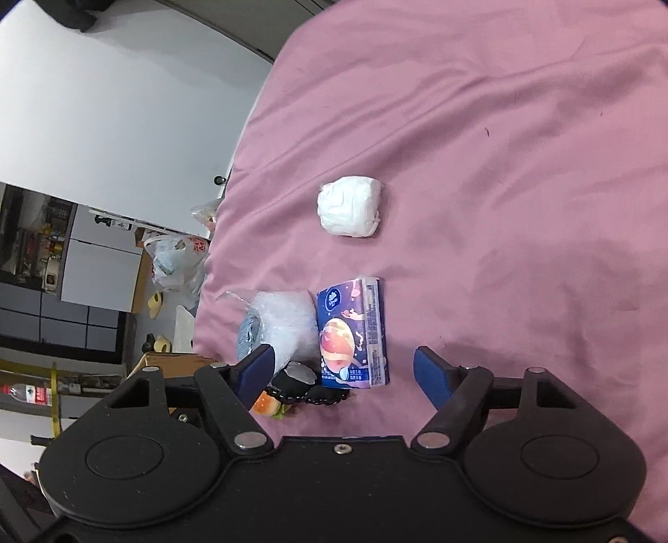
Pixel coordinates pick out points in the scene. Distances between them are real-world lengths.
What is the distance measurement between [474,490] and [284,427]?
237mm

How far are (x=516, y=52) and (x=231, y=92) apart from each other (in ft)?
4.297

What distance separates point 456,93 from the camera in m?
0.175

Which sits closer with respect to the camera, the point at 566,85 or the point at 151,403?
the point at 151,403

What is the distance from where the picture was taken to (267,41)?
102.7 centimetres

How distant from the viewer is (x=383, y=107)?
218 millimetres

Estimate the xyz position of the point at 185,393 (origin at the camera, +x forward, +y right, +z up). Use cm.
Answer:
(7.8, -4.6, -3.4)

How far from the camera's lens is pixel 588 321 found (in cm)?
11.2

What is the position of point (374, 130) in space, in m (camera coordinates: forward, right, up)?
(0.219, 0.024, 0.111)

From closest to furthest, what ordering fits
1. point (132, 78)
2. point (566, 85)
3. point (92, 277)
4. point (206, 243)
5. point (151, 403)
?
point (151, 403) → point (566, 85) → point (132, 78) → point (206, 243) → point (92, 277)

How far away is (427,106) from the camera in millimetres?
190

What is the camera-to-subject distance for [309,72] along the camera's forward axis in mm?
295

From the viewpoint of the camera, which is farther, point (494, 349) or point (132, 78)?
point (132, 78)

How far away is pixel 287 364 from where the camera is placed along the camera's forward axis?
0.691 feet

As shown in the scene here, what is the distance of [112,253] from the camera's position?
5.897 feet

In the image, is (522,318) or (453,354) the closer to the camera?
(522,318)

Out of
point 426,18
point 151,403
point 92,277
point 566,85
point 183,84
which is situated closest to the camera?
point 151,403

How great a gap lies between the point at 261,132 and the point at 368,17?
185mm

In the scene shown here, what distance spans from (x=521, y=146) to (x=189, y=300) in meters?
1.531

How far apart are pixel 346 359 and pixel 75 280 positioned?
7.792 feet

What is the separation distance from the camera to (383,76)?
22.2 cm

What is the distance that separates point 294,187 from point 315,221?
45 millimetres

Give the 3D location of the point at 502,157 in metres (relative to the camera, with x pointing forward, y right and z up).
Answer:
(0.154, 0.092, 0.068)
